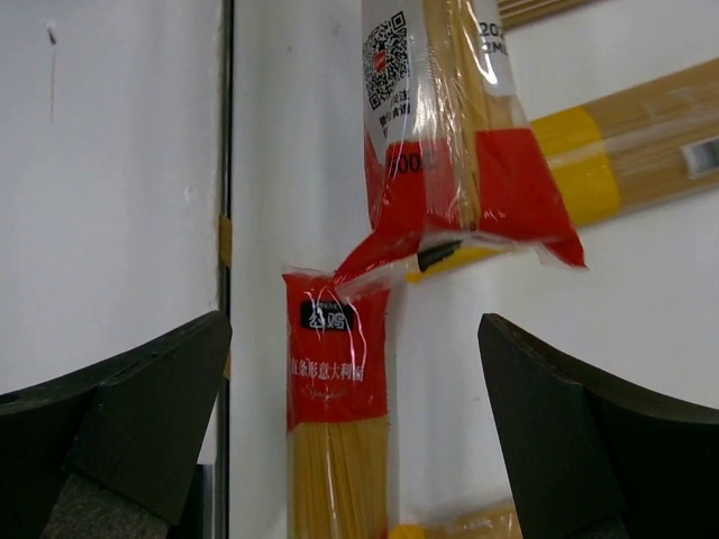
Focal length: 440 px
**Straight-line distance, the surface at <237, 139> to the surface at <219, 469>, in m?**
0.268 m

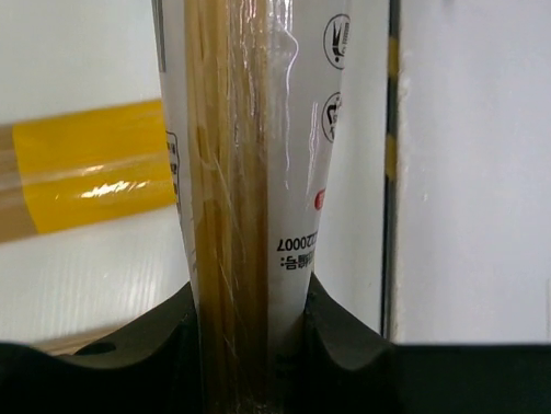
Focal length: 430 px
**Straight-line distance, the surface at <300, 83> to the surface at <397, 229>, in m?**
0.300 m

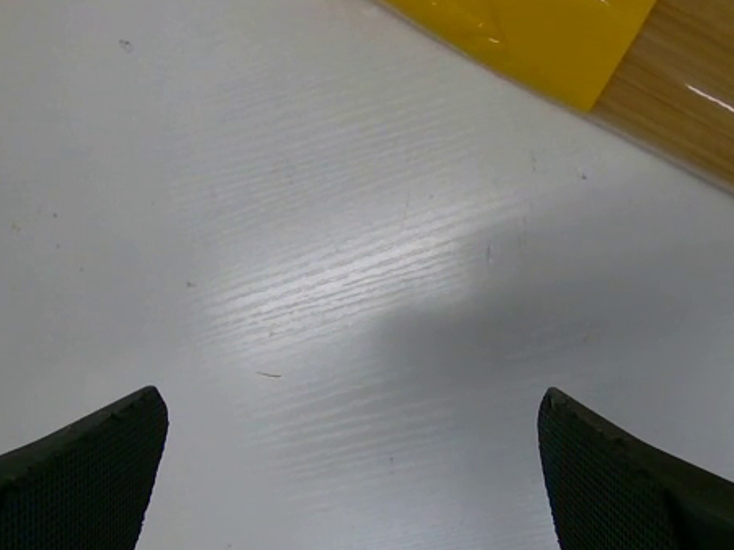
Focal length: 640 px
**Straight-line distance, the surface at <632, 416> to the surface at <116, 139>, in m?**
0.268 m

